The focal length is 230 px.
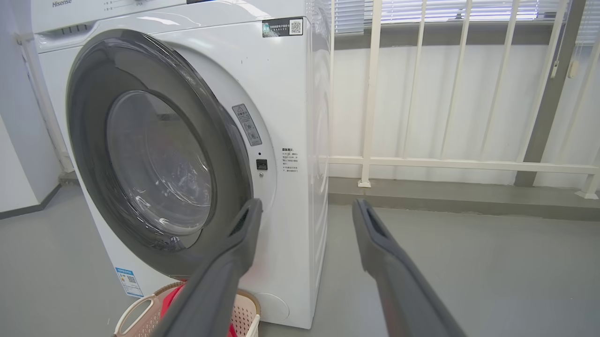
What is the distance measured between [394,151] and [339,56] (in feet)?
1.946

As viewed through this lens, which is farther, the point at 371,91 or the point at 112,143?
the point at 371,91

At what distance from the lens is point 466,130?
3.972 feet

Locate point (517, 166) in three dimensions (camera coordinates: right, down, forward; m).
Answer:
(1.175, -0.118, 1.190)

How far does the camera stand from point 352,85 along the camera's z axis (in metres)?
1.222

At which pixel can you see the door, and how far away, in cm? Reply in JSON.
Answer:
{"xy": [89, 141], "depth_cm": 49.5}

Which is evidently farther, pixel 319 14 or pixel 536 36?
pixel 536 36

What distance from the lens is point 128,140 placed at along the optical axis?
0.523 metres

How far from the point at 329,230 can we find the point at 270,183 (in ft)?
2.133

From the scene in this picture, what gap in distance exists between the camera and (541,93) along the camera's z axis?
108.5 cm

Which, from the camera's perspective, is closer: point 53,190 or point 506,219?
point 506,219

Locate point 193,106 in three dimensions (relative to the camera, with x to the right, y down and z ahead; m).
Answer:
(-0.169, -0.134, 0.372)

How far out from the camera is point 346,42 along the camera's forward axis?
1.156m

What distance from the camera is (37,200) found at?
136.9 cm

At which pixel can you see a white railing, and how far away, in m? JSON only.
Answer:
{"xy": [450, 164], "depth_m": 1.234}

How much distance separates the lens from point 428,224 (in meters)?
1.089

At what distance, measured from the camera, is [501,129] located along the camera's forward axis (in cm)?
119.0

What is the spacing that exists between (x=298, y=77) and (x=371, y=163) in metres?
1.010

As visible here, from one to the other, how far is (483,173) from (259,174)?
1396 mm
